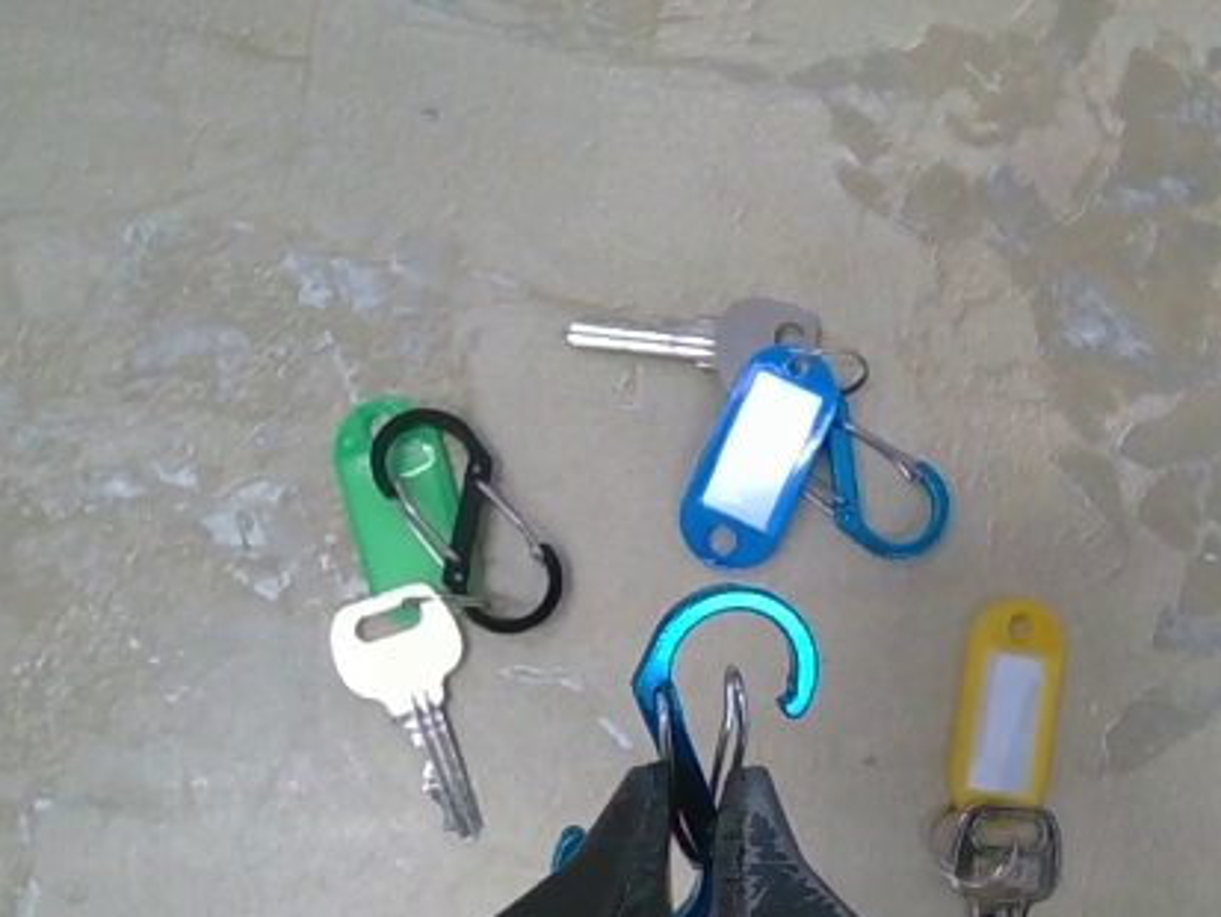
### From the camera's view, to reach the green-tagged key at (391, 560), which way must the blue-tagged key at (746, 486) travel horizontally?
left

### right or left: where does the green-tagged key at (391, 560) have to go to get to the yellow-tagged key at (1018, 643)?
right

### Using the blue carabiner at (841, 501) as the anchor, say whether the green-tagged key at (391, 560) is right or left of it in the image.
left

### With the gripper camera view in mind, would the yellow-tagged key at (1018, 643) be wider than 0.38 in? Answer yes or no.
Yes

